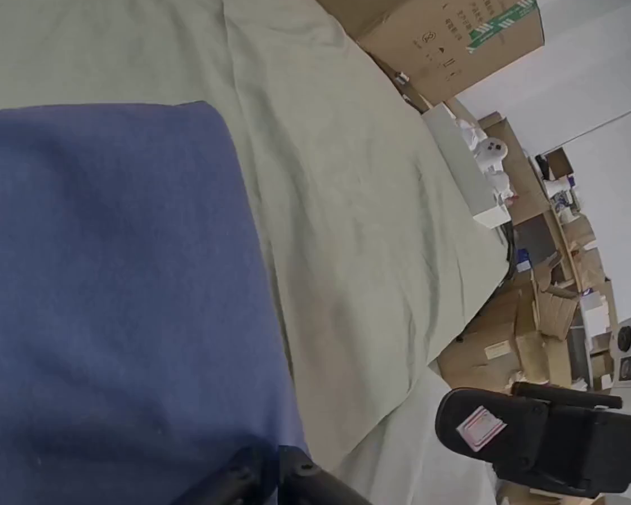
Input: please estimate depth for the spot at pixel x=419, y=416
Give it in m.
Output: 0.226 m
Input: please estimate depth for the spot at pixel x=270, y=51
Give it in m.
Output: 0.303 m
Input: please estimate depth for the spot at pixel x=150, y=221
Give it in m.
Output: 0.123 m
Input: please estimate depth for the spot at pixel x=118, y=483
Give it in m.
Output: 0.081 m
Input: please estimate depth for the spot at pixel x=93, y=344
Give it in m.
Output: 0.094 m
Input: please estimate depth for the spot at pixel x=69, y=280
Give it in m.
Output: 0.095 m
